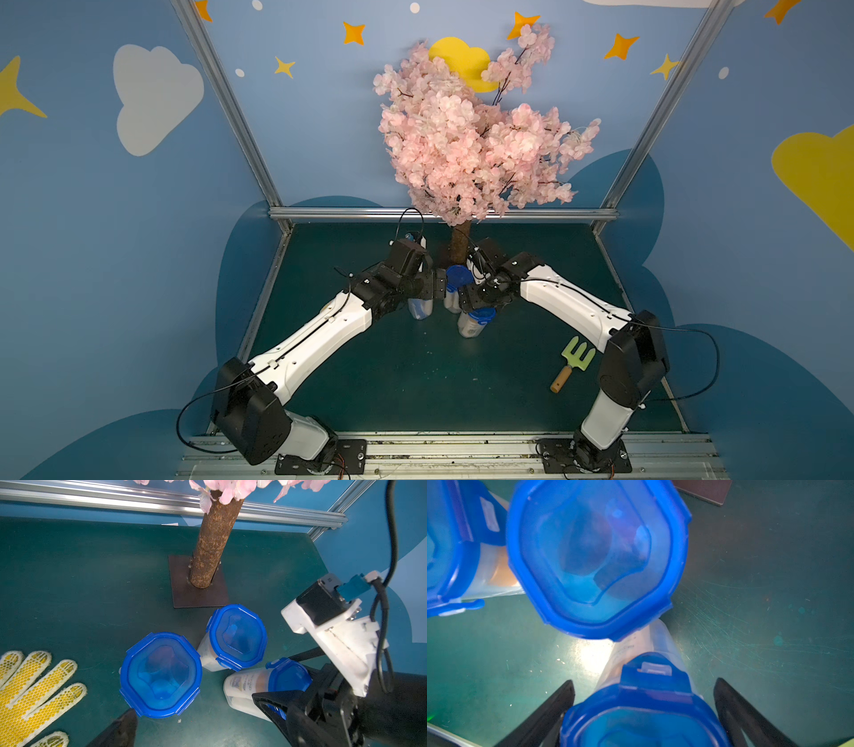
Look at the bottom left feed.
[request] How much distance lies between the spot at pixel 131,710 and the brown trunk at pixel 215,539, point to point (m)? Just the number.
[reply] 0.247
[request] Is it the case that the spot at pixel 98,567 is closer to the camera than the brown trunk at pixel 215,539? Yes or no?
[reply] no
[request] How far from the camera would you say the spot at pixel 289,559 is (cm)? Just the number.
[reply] 51.2
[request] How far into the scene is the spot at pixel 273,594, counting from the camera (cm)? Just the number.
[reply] 44.1
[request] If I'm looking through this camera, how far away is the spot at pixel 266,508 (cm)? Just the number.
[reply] 42.6
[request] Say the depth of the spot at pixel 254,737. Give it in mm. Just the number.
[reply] 306
